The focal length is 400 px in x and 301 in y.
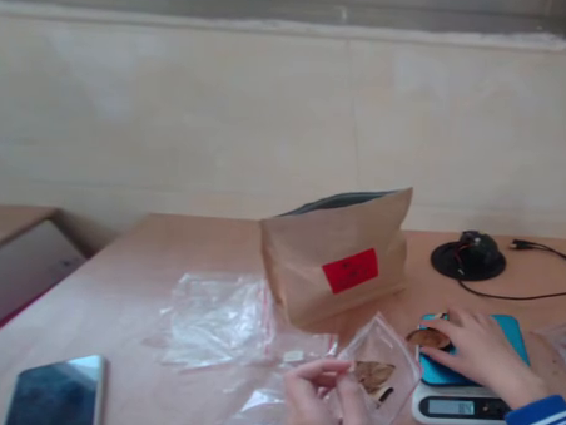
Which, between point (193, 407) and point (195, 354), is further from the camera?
point (195, 354)

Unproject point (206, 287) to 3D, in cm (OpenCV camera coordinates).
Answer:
(-9.8, 13.6, 60.0)

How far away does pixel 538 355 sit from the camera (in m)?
0.393

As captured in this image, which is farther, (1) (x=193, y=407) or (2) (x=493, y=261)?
(2) (x=493, y=261)

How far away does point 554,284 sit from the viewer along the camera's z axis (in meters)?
0.500

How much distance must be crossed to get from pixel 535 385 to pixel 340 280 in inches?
10.28

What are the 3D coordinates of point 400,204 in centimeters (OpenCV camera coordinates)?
(12.7, -1.6, 44.7)

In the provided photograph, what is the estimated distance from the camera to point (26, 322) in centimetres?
63.3

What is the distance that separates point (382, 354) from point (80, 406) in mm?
313

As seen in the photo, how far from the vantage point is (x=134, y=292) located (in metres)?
0.655

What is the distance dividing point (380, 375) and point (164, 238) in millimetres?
553

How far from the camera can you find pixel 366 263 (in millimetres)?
471

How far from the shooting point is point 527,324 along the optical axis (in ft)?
1.447

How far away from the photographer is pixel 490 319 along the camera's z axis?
38.3 centimetres

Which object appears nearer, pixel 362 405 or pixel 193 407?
pixel 362 405

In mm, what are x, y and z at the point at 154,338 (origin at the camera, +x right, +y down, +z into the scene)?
(-152, 210, 555)

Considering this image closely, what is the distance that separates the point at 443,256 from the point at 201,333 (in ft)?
1.224

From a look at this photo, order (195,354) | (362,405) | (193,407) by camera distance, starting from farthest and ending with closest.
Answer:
(195,354)
(193,407)
(362,405)

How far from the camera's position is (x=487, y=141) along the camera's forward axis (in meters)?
0.568

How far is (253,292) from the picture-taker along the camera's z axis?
0.603m

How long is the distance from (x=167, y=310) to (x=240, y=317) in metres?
0.095

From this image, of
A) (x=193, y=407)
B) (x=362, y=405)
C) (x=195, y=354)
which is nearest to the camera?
(x=362, y=405)

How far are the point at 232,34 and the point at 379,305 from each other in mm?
499
